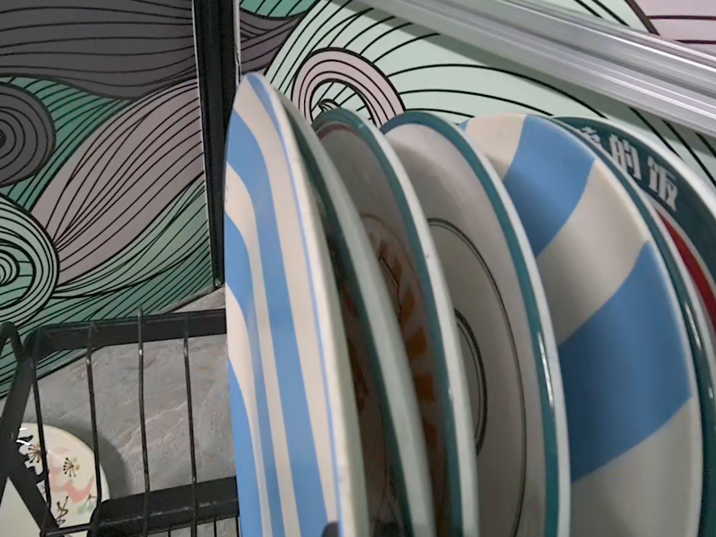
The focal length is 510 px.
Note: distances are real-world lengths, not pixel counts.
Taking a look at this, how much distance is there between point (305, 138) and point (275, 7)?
427mm

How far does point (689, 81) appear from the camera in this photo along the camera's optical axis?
253mm

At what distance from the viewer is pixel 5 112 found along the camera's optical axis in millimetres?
444

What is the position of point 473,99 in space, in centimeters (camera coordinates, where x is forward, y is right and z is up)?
(38.0, 8.7, 11.9)

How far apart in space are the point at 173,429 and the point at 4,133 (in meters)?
0.30

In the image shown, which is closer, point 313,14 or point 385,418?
point 385,418

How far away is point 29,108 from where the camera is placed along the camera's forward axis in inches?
17.96

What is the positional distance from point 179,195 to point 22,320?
0.21 metres

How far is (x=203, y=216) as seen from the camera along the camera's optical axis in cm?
65.6

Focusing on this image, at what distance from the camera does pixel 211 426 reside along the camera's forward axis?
1.691 feet

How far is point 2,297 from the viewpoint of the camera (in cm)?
51.9

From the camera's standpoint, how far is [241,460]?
194 mm

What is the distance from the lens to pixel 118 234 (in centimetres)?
58.1

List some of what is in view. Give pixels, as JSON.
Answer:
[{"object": "blue-and-cream striped plate", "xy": [281, 363]}]

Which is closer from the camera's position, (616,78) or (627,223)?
(627,223)

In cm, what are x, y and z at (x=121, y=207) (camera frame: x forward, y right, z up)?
(56.7, -26.4, 6.4)

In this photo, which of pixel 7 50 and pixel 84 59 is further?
pixel 84 59

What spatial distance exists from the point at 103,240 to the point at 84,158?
0.10 meters
